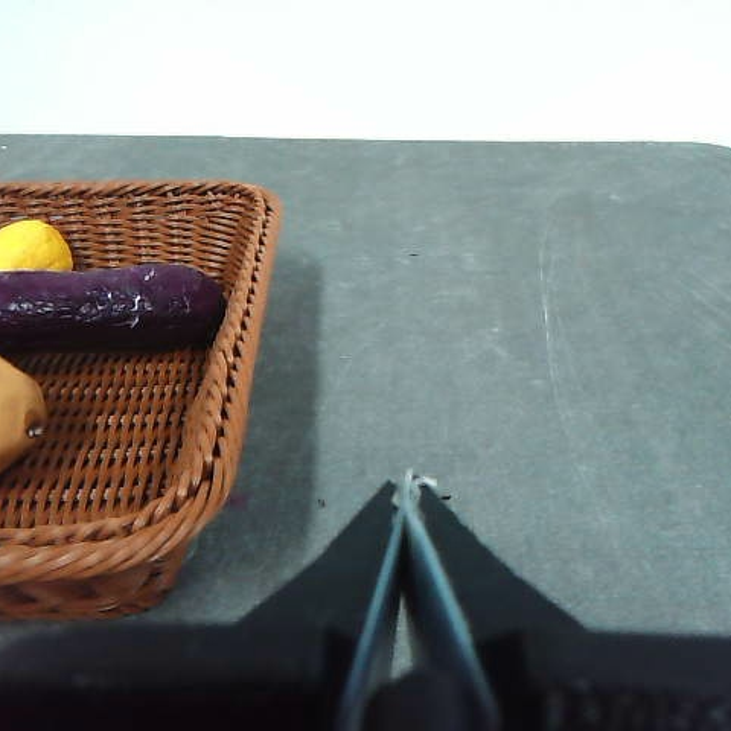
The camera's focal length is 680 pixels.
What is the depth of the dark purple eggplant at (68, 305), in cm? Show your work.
Real size ≈ 3.5 cm
Edges: (68, 272), (69, 348)
Size in pixels = √((69 − 68)² + (348 − 272)²) = 76 px
Depth = focal length × real size / size in pixels = 680 × 3.5 / 76 = 31.3 cm
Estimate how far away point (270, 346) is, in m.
0.383
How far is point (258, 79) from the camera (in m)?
0.674
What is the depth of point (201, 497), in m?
0.208
